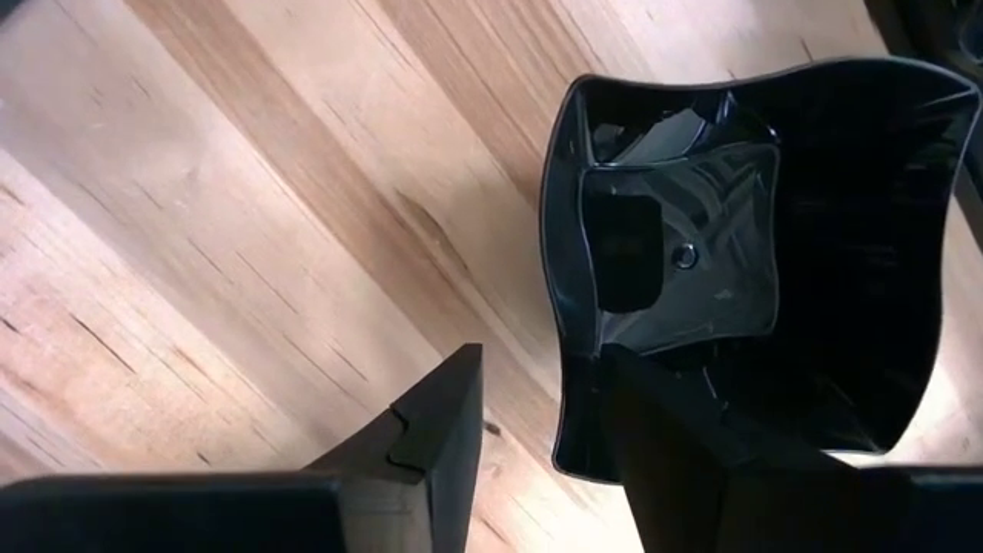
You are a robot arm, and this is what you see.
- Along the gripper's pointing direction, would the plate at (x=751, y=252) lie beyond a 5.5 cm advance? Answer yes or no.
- No
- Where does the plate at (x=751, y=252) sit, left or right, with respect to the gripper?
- Right
